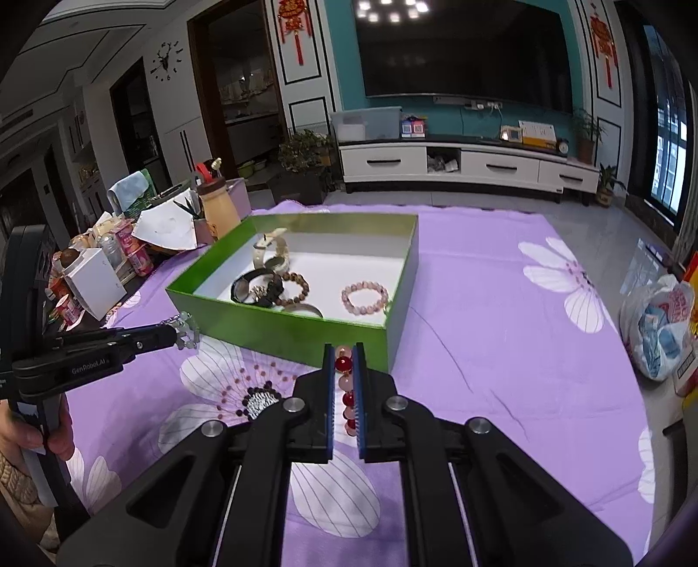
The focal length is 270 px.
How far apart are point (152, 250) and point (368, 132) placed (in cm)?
160.8

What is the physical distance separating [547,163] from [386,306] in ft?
6.297

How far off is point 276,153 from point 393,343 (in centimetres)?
397.3

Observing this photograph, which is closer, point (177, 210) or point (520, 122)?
point (177, 210)

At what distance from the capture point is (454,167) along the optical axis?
1.646 meters

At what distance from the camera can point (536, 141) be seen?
1454 millimetres

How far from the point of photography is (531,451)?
147mm

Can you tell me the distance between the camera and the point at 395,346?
9.49 inches

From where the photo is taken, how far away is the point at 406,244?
36.4 centimetres

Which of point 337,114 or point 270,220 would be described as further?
point 337,114

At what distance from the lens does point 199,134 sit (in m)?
2.160

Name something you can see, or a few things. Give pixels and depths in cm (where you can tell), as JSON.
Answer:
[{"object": "TV cabinet", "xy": [467, 168], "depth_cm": 157.2}, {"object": "pink bead bracelet", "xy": [364, 298]}, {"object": "green box", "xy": [284, 332], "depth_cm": 23.4}, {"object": "plastic bag", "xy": [659, 323]}]

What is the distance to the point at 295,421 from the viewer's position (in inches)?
2.81

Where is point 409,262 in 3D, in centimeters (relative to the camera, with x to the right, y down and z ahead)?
(6.7, -2.2, 27.2)

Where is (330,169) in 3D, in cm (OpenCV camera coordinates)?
(-11.5, -88.0, 194.5)

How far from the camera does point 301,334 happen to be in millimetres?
227

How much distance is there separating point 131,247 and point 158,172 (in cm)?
396.9

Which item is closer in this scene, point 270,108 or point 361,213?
point 361,213
